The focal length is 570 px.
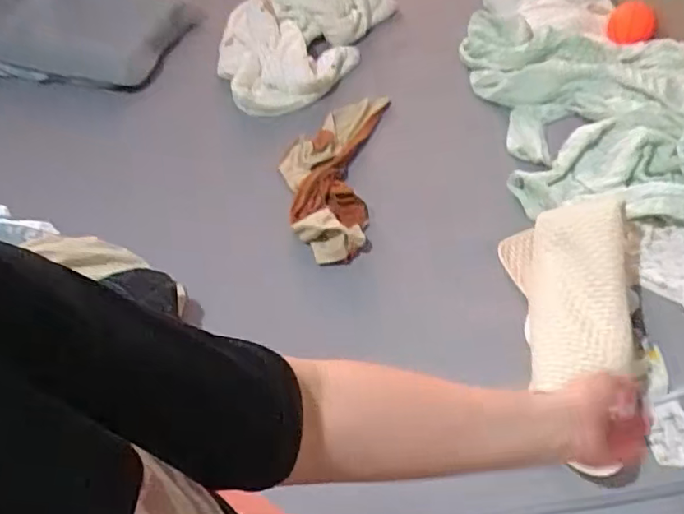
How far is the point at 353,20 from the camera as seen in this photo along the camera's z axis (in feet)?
5.256

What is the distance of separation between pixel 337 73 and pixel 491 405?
122.6 cm

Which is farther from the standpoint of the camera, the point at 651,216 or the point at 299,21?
the point at 299,21

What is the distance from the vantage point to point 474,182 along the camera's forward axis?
1.320 meters

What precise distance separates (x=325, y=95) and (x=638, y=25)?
0.835m

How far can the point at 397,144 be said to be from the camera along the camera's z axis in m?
1.408

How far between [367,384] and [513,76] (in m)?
1.158

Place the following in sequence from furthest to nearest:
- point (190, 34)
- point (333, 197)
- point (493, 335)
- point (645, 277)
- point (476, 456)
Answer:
point (190, 34) > point (333, 197) > point (493, 335) > point (645, 277) > point (476, 456)

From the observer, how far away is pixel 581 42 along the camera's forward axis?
1341 mm

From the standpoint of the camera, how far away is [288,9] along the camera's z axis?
1537 millimetres

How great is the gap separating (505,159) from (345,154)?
1.225 feet

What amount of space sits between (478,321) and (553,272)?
7.60 inches

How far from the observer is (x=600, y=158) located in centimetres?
114.8

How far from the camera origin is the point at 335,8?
1586 mm

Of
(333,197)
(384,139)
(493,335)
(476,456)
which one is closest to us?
(476,456)

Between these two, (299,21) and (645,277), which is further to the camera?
(299,21)

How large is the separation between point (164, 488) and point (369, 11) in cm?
159.1

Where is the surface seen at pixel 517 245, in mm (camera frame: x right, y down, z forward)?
(361, -24, 1166)

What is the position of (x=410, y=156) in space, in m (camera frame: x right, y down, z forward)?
(0.166, -0.241, 1.369)

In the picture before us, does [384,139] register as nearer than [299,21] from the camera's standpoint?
Yes

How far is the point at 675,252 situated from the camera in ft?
3.260

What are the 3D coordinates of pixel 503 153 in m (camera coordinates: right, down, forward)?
(0.385, -0.247, 1.347)

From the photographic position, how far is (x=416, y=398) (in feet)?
1.459
